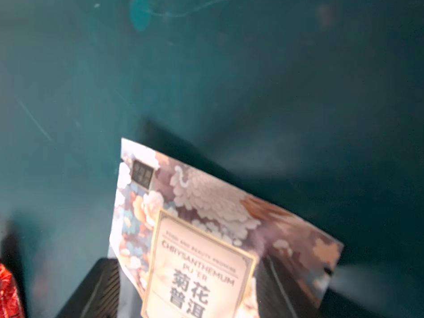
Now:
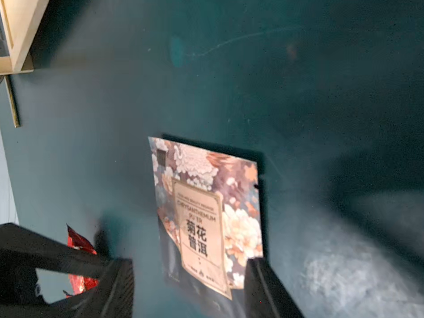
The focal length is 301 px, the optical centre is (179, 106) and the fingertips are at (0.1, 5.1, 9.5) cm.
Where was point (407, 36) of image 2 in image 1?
out of view
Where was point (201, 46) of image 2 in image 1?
[182, 3]
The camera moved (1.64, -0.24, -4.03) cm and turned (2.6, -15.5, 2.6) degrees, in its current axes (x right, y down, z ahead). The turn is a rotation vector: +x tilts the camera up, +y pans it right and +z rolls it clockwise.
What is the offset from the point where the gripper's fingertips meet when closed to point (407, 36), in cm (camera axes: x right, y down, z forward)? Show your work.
Match in image 1: out of view, so can't triangulate
Estimated depth: about 8.0 cm
Right of the camera: about 6.1 cm
Down from the camera: about -1.7 cm
From the fingertips = (right, down, depth) - fingertips = (6.1, -1.7, 8.0) - (0.1, 5.1, 9.5) = (6.0, -6.8, -1.5) cm
Is that point where the fingertips would close? no
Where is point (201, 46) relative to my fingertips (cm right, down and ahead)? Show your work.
Match in image 1: (182, 3)
Lens distortion: small
Corrected for the turn = (182, 3) rotated by (-2.6, 15.5, -2.6) degrees = (260, 13)
Shift in x = 260 - 201 = 59 px
Pixels from centre = 260 - 179 = 81 px
Depth = (focal length * move right - pixels from centre * move ahead) / shift = (301 * 1.64 - 81 * (-4.03)) / 59 = (493.64 - (-326.43)) / 59 = 820.07 / 59 = 13.9 cm
Right of the camera: about 1.0 cm
Down from the camera: about -2.6 cm
From the fingertips = (right, down, depth) - fingertips = (1.0, -2.6, 13.9) - (0.1, 5.1, 9.5) = (0.9, -7.7, 4.4) cm
Is that point where the fingertips would close? no
